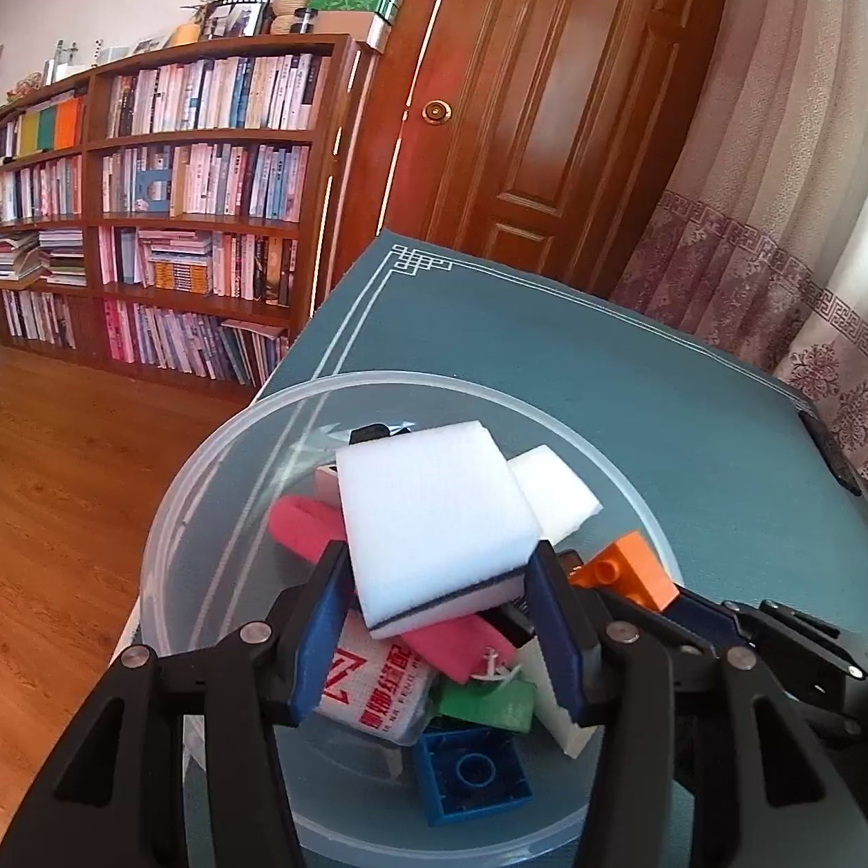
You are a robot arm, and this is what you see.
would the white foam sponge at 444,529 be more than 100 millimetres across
No
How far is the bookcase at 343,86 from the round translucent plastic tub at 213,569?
Approximately 1021 millimetres
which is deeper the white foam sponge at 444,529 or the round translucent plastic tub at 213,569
The round translucent plastic tub
